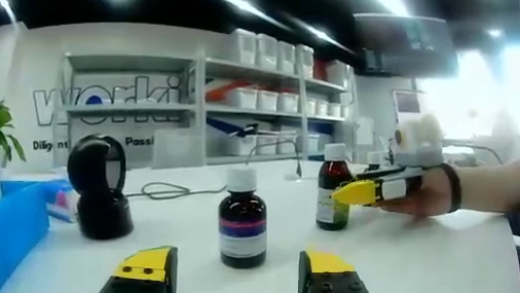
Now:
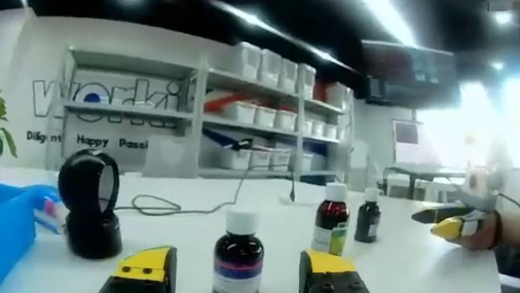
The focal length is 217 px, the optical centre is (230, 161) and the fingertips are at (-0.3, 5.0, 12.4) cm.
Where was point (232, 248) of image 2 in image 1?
[235, 206]
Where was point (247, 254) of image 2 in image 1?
[249, 211]
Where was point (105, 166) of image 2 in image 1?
[110, 147]
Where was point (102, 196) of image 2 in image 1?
[110, 178]
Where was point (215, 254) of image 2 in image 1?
[219, 216]
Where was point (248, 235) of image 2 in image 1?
[249, 192]
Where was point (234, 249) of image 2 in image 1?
[237, 207]
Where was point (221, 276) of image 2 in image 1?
[226, 236]
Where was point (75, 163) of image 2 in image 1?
[82, 149]
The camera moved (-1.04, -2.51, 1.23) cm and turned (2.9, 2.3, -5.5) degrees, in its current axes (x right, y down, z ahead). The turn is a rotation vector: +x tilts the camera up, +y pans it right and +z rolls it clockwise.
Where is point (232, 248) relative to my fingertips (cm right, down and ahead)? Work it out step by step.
In image 1: (235, 206)
Lens distortion: too large to triangulate
Depth ≈ 18.0 cm
Right of the camera ≈ 0.2 cm
Down from the camera ≈ 7.6 cm
Offset = (right, down, depth) - fingertips = (0.2, 7.6, 18.0) - (-0.3, 5.0, 12.4) = (0.5, 2.6, 5.6) cm
If I closed now, would that point be between the fingertips? no
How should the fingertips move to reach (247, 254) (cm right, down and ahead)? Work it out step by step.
In image 1: (249, 211)
Lens distortion: too large to triangulate
Depth ≈ 17.7 cm
Right of the camera ≈ 1.5 cm
Down from the camera ≈ 8.1 cm
Offset = (right, down, depth) - fingertips = (1.5, 8.1, 17.7) - (-0.3, 5.0, 12.4) = (1.8, 3.1, 5.3) cm
If I closed now, would that point be between the fingertips? no
